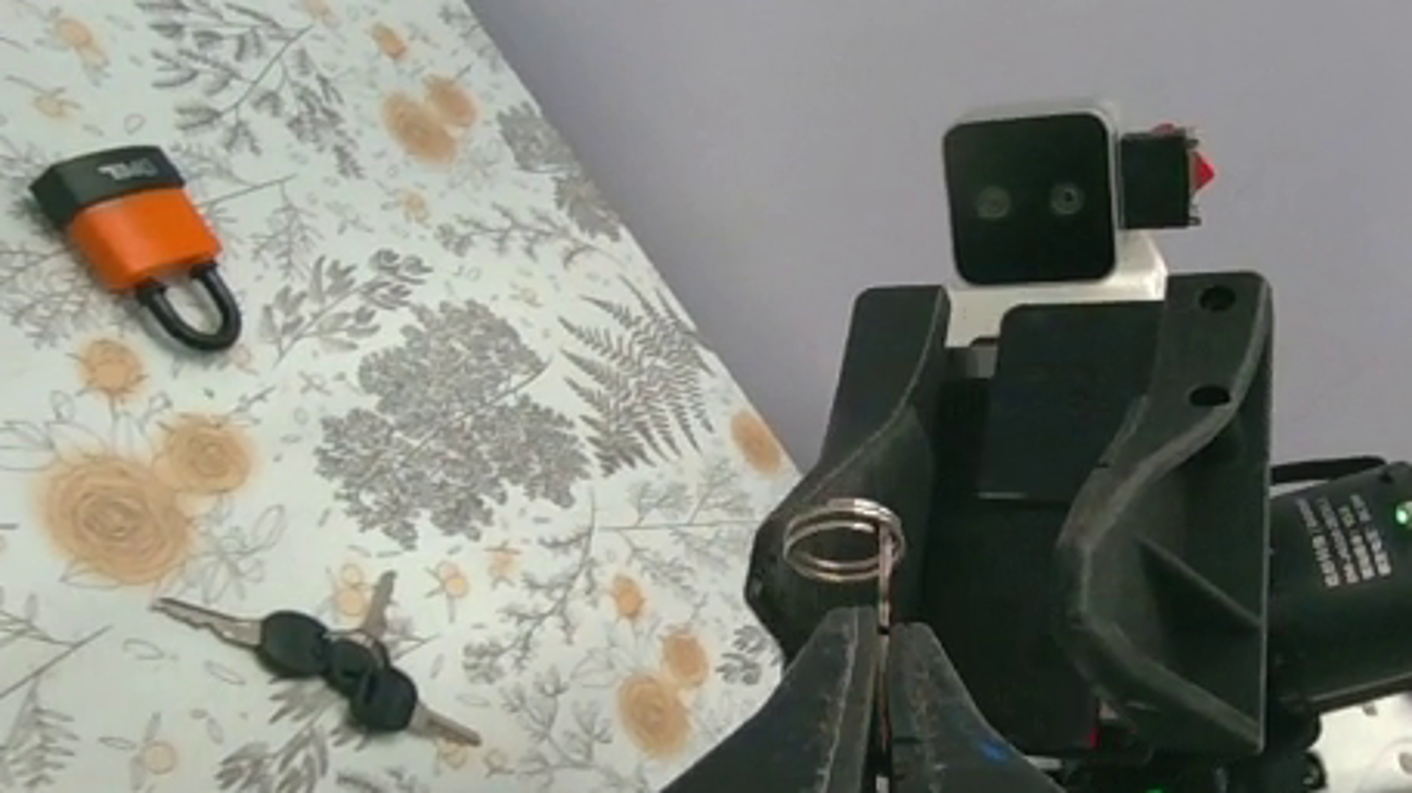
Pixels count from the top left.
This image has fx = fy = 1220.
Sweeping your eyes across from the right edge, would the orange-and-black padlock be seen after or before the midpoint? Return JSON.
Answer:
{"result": "after"}
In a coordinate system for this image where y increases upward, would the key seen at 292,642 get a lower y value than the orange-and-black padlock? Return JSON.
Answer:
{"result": "yes"}
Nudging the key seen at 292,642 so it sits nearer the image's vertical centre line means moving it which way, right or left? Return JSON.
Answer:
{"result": "right"}
